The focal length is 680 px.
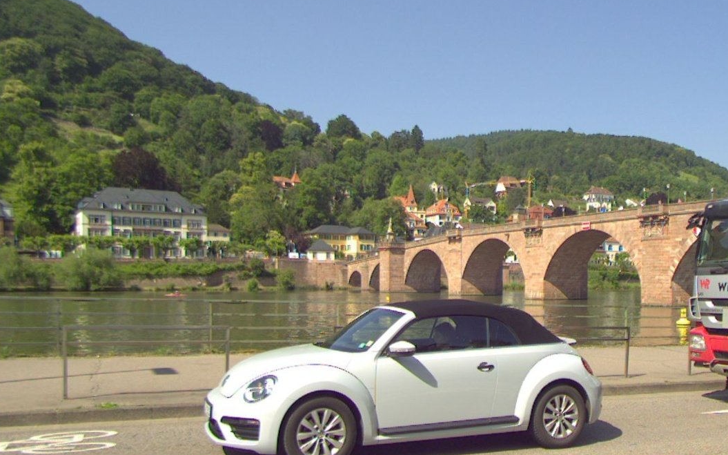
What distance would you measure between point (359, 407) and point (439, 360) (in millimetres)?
881

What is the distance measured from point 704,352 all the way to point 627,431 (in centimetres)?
338

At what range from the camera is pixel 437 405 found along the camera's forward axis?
6327 mm

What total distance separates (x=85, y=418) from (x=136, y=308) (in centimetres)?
551

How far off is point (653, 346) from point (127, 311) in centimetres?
1228

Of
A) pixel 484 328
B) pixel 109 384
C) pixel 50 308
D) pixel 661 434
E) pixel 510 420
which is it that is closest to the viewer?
pixel 510 420

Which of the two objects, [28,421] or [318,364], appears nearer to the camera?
[318,364]

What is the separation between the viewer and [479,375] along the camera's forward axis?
653 centimetres

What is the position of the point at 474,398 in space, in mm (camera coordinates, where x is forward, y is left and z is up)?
(6481, -1086, -1611)

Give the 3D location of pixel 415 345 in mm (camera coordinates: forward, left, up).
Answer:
(6238, -485, -1049)

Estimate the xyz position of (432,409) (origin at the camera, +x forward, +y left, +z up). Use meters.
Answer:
(6.31, -0.65, -1.66)

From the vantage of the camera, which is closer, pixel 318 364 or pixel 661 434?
pixel 318 364

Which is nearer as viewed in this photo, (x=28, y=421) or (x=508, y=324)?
(x=508, y=324)

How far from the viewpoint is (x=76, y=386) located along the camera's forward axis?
9.42 m

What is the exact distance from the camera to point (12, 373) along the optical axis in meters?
10.7

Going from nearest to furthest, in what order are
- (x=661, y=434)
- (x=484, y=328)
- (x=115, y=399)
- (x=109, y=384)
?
(x=661, y=434)
(x=484, y=328)
(x=115, y=399)
(x=109, y=384)

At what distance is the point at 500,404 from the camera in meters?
6.57

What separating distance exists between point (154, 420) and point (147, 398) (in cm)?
71

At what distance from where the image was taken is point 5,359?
12064 mm

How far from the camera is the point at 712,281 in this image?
9.69 metres

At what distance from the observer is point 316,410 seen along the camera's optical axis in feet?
19.3

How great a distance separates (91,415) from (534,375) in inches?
204

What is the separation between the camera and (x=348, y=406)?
19.6 ft
